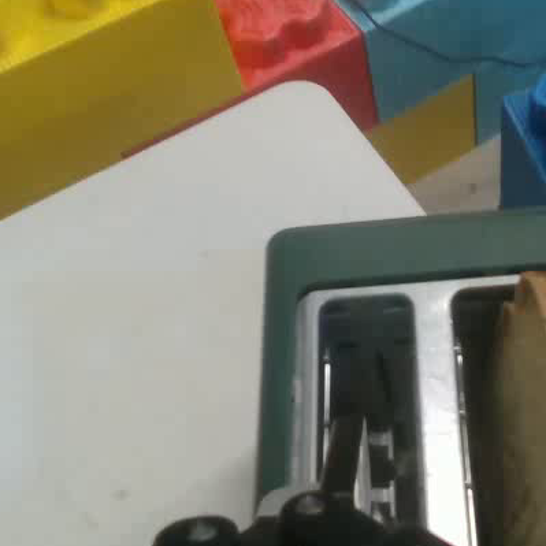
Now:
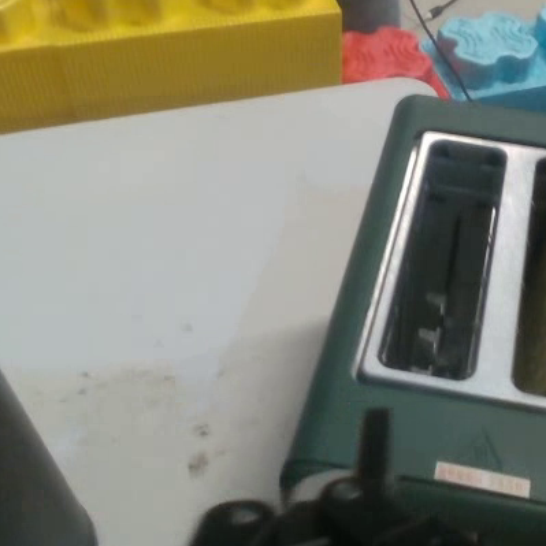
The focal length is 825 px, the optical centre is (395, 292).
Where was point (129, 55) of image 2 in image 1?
out of view
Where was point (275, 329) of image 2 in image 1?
[217, 467]
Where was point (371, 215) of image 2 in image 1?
[266, 442]
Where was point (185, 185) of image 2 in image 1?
[74, 302]
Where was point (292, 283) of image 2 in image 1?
[222, 401]
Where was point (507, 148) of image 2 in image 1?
[410, 292]
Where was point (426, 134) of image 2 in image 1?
[311, 295]
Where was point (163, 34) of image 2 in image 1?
[14, 67]
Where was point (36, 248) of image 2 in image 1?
out of view
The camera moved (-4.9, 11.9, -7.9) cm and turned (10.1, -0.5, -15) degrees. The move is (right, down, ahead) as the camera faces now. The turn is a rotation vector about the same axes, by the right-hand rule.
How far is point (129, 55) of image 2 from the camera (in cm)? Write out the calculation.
Same point in image 1: out of view, so can't triangulate
Depth by eye ≈ 87.2 cm
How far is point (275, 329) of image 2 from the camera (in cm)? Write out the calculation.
Same point in image 1: (217, 467)
Lens distortion: small
With the camera's turn undone = (217, 467) rotated by (-10.1, 0.5, 15) degrees = (155, 569)
Disparity in y = 569 - 329 = 240 px
Pixels from centre = 569 - 292 = 277 px
Depth = (focal length · move down - pixels from centre · move ahead) / disparity = (825 · 11.9 - 277 · (-7.9)) / 240 = (9817.5 - (-2188.3)) / 240 = 12005.8 / 240 = 50.0 cm
